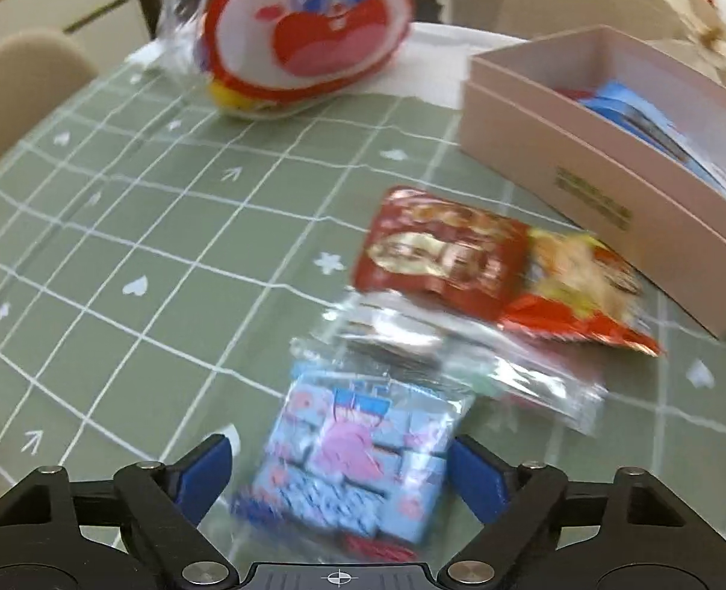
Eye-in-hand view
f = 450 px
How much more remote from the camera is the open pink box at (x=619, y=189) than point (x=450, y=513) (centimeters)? Close to 5.7 cm.
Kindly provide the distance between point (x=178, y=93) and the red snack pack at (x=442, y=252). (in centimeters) Best guess: 29.8 cm.
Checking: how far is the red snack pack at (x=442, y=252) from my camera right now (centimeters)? Roughly 20.6 cm.
